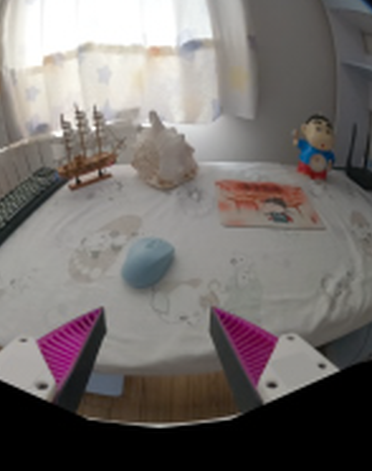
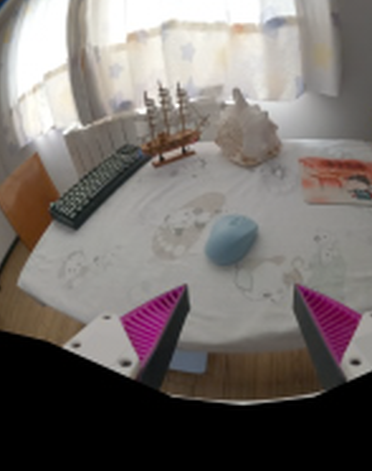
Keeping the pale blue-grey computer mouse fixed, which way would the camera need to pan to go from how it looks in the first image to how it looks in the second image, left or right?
left
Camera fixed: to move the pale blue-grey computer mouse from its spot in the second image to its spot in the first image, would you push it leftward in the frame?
yes
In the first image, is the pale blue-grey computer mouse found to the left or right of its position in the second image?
left
